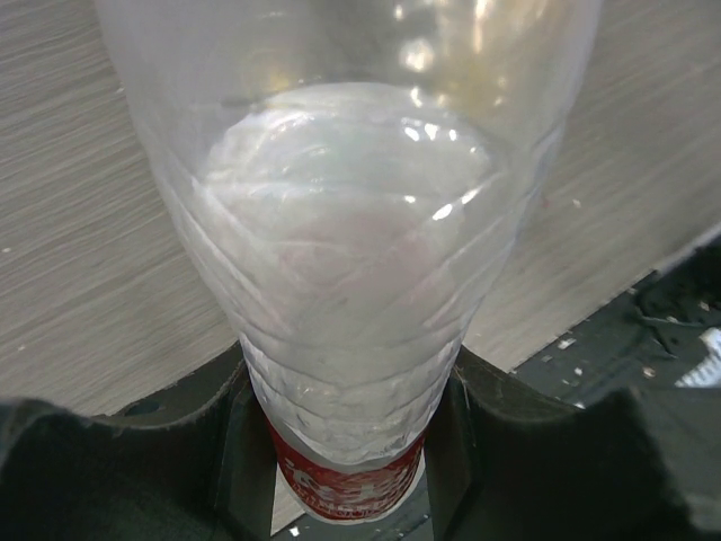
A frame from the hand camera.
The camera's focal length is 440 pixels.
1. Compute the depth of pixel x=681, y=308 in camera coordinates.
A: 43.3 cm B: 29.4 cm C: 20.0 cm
A
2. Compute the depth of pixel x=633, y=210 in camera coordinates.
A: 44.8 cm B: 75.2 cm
A
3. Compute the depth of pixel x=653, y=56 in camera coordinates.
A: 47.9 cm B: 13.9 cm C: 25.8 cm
A
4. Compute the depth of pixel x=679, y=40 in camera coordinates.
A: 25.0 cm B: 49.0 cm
B
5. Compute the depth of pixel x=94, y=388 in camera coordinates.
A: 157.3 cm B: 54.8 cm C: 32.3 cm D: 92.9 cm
C
